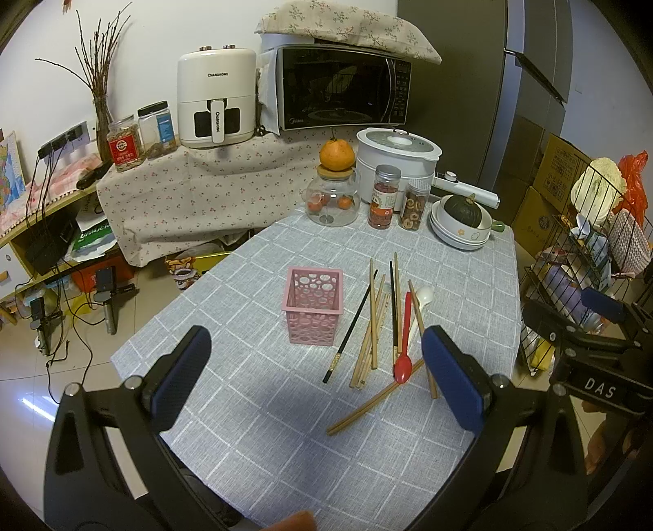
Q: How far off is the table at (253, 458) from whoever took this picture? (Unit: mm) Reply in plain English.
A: 238 millimetres, roughly.
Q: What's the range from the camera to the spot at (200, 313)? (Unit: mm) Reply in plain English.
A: 402 millimetres.
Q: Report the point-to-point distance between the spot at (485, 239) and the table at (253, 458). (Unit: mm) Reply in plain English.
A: Best guess: 643 millimetres.
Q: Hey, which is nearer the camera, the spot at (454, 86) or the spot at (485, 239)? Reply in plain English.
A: The spot at (485, 239) is closer.
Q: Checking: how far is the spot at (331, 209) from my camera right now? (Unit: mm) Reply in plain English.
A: Maybe 570 millimetres.
